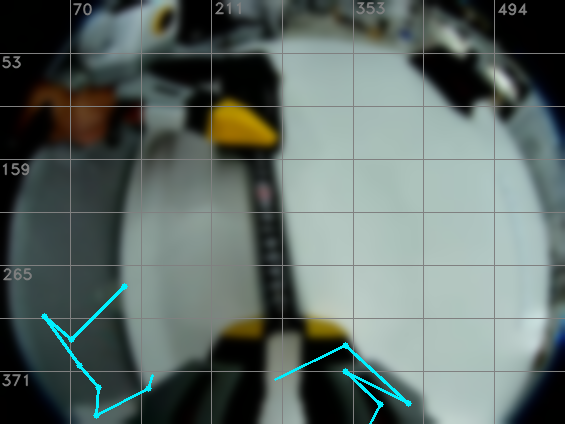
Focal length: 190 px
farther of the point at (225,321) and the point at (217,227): the point at (217,227)
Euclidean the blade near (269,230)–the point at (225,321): 8 cm
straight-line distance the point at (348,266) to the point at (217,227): 11 cm
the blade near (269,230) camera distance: 12 cm
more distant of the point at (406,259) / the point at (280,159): the point at (280,159)
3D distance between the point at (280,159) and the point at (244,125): 6 cm
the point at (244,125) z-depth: 11 cm
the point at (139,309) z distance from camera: 12 cm
